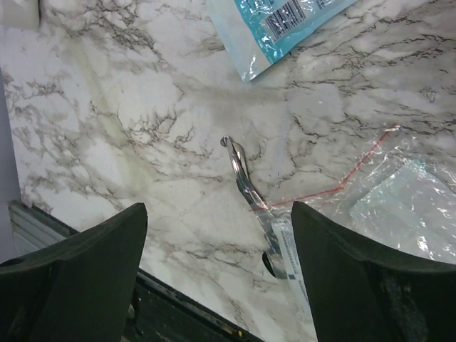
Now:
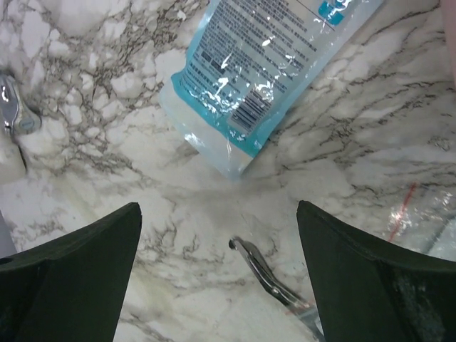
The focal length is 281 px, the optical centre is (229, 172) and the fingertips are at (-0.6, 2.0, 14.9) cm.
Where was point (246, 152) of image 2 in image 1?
[267, 58]
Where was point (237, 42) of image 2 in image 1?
out of view
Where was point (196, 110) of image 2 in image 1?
[235, 1]
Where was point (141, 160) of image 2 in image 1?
[164, 43]
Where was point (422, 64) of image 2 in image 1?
[446, 19]
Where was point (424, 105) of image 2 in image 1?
[430, 57]
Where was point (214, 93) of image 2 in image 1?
out of view
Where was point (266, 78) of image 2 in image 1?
out of view
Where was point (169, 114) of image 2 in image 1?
[209, 2]
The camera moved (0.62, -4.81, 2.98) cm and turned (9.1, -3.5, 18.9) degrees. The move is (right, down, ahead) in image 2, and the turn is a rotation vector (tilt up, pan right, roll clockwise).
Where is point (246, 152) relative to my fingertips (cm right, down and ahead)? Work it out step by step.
Same point in image 1: (267, 58)
Lens distortion: small
Without the rotation = (267, 58) rotated by (-9.1, 3.5, -18.9) degrees = (252, 98)
Disparity in y = 98 − 152 = -54 px
Pixels from centre = 98 − 172 = -74 px
Depth = (focal length × move down − pixels from centre × move ahead) / disparity = (281 × (-4.81) − (-74) × 2.98) / (-54) = (-1351.61 − (-220.52)) / (-54) = -1131.09 / (-54) = 20.9 cm
Right of the camera = (x − centre x) × depth / focal length = (246 − 229) × 20.9 / 281 = 1.3 cm
Down from the camera = (y − centre y) × depth / focal length = (152 − 172) × 20.9 / 281 = -1.5 cm
Offset = (right, down, depth) − fingertips = (1.3, -1.5, 20.9) − (-0.6, 2.0, 14.9) = (1.9, -3.5, 6.0) cm
Between the fingers? no
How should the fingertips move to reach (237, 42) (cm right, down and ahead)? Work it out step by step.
Same point in image 1: out of view, so can't triangulate
Depth by eye ≈ 18.2 cm
Right of the camera = (x − centre x) × depth / focal length = (237 − 229) × 18.2 / 281 = 0.5 cm
Down from the camera = (y − centre y) × depth / focal length = (42 − 172) × 18.2 / 281 = -8.4 cm
Offset = (right, down, depth) − fingertips = (0.5, -8.4, 18.2) − (-0.6, 2.0, 14.9) = (1.1, -10.4, 3.3) cm
Between the fingers? no
